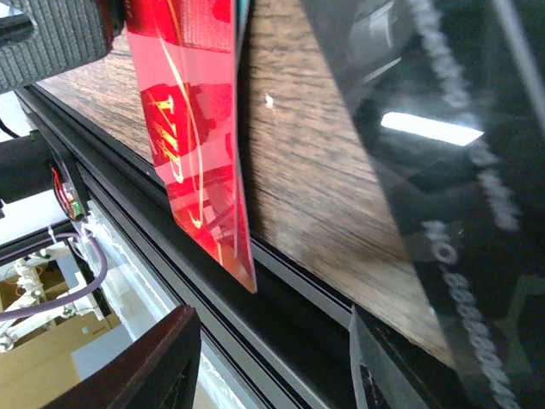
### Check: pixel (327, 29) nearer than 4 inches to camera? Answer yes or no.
yes

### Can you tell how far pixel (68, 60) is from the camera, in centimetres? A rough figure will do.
8 centimetres.

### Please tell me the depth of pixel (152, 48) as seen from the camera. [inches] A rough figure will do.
Roughly 3 inches.

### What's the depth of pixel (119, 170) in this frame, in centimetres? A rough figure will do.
Maybe 23 centimetres.

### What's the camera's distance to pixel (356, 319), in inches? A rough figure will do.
Roughly 3 inches.

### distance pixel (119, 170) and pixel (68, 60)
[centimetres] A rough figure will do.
Just about 16 centimetres.

